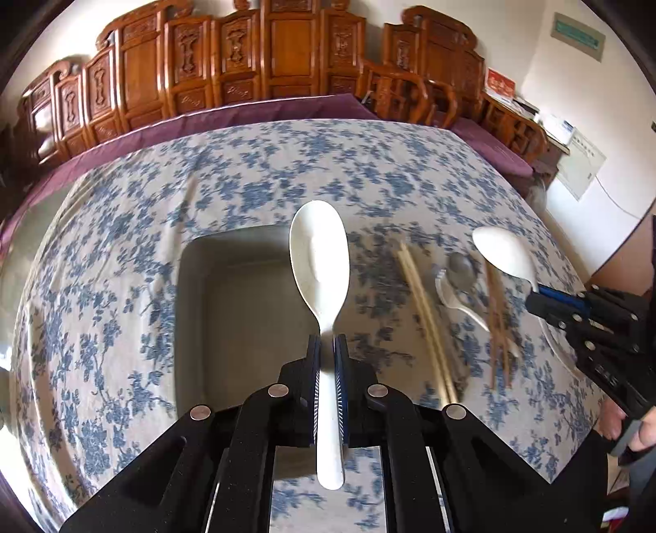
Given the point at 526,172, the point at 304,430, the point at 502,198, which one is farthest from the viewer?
the point at 526,172

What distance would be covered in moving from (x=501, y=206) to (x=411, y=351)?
38.6 centimetres

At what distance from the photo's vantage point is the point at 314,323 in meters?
0.237

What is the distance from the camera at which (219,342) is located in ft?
0.705

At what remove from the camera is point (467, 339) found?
243 millimetres

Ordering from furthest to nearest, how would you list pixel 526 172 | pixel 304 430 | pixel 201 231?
pixel 526 172 → pixel 201 231 → pixel 304 430

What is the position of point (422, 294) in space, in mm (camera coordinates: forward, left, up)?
(254, -101, -16)

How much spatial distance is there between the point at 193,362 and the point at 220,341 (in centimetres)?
3.8

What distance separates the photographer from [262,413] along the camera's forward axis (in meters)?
0.068

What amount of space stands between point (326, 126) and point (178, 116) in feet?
2.659

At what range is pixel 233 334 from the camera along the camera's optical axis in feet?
0.725

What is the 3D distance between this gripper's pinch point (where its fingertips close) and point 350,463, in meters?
0.126

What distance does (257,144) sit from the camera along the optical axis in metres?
0.421

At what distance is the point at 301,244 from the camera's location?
150 mm

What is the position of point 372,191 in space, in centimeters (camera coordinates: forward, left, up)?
(36.3, -6.8, 13.3)

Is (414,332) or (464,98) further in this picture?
(464,98)

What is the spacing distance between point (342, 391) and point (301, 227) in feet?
0.332

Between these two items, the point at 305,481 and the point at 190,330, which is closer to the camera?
the point at 305,481

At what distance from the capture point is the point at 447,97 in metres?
0.621

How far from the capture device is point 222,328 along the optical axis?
8.78 inches

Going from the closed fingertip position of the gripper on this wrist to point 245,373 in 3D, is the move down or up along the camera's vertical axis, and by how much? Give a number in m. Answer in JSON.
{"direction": "down", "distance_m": 0.048}

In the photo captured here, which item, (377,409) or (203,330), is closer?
(377,409)

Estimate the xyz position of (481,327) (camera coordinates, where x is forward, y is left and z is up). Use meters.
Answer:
(0.252, -0.181, -0.056)

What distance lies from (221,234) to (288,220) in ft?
0.349

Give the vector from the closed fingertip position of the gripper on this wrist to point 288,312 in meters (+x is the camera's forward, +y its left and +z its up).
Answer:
(0.109, 0.038, 0.003)

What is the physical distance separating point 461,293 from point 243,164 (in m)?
0.386

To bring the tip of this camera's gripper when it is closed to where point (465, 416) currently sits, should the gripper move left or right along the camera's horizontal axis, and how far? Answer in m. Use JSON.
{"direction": "right", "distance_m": 0.043}
